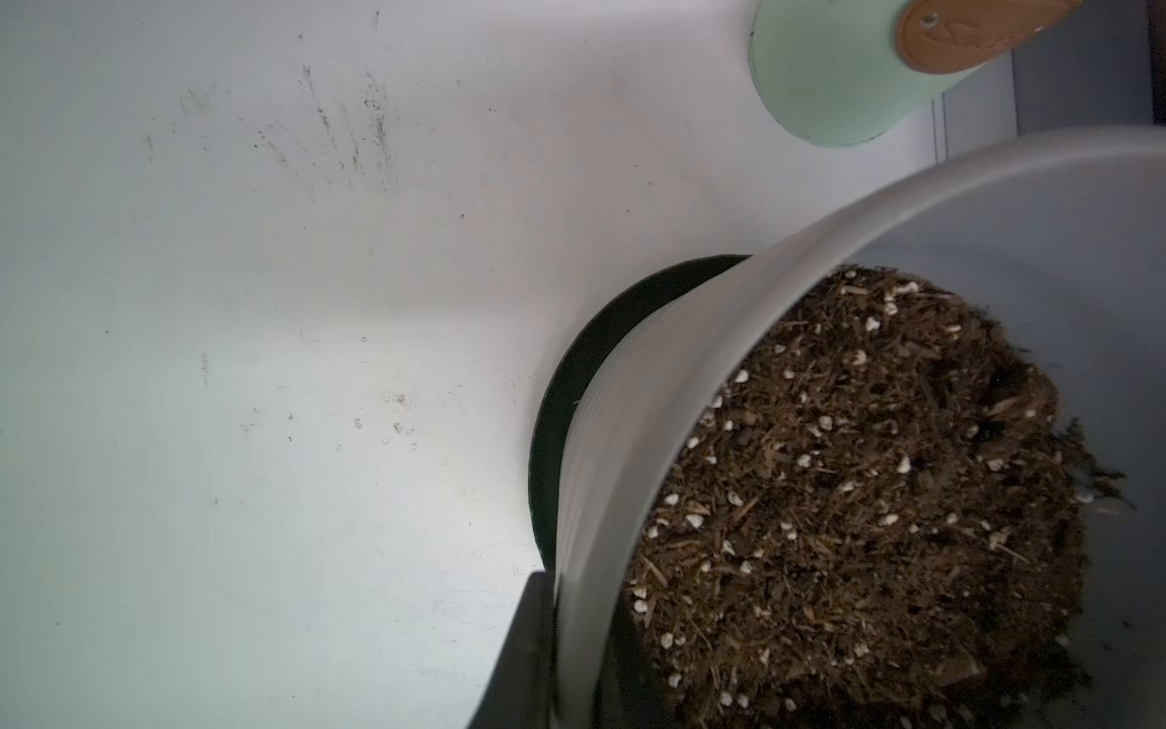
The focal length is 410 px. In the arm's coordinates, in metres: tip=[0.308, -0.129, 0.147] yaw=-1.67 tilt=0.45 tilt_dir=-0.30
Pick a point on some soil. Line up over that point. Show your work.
Soil: at (856, 568)
Spot straight below the gripper: (577, 590)
Error right in the picture: about 0.109 m
Error up in the picture: about -0.022 m (measured parallel to the ground, though from here the point appears above the landing spot)
Picture right, in the arm's axes = (cos(yaw), sin(yaw)) = (cos(-1.67), sin(-1.67)) = (-0.099, -0.995)
Picture up, in the arm's axes = (-sin(yaw), cos(yaw)) = (0.995, -0.099)
Move = error right * picture right + error up * picture up = 0.109 * (-0.099, -0.995) + (-0.022) * (0.995, -0.099) = (-0.033, -0.106) m
Goal = tip + move = (0.308, -0.129) + (-0.033, -0.106) = (0.275, -0.235) m
Length of the move = sqrt((-0.033)^2 + (-0.106)^2) = 0.111 m
Lined up to begin with (within 0.02 m)? 0.111 >= 0.02, so no
